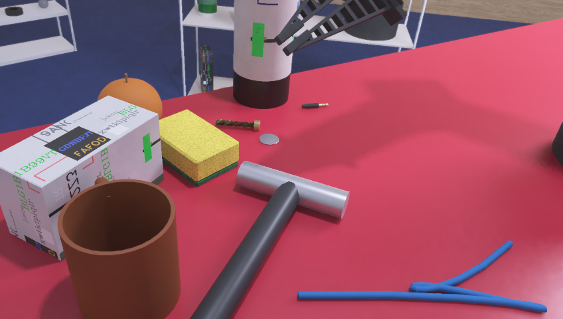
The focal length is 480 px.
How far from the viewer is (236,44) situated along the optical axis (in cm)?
59.6

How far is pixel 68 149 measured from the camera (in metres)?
0.391

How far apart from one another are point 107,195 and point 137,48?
2016mm

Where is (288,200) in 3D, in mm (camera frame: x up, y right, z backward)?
(-38, 6, -445)

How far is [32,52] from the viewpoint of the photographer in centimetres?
207.0

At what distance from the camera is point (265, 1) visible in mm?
546

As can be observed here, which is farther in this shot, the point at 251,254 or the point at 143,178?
the point at 143,178

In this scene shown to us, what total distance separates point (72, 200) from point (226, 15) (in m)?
1.547

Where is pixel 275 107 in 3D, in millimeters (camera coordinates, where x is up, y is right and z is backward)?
(69, -7, -632)

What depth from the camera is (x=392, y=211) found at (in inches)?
18.86

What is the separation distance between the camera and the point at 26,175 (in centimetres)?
36.0

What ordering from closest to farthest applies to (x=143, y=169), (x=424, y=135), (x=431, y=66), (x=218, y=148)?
(x=143, y=169)
(x=218, y=148)
(x=424, y=135)
(x=431, y=66)

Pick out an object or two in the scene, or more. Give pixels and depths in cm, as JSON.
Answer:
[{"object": "hammer", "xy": [265, 231], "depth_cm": 40.7}, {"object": "sponge", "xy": [196, 147], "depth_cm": 48.8}, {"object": "box", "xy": [75, 165], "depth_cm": 37.5}, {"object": "coin", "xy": [269, 139], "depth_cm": 56.5}]

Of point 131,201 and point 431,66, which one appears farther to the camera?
point 431,66

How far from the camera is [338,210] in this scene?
1.478ft

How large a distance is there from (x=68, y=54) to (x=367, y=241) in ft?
6.653

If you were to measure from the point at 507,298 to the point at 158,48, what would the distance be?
2091 millimetres

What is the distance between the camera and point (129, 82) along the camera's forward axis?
521 mm
